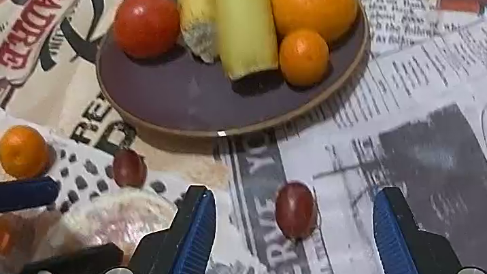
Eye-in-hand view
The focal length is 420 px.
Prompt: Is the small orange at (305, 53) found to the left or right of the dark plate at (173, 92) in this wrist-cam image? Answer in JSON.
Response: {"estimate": "right"}

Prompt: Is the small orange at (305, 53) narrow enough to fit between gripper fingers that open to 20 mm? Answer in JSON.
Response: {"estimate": false}

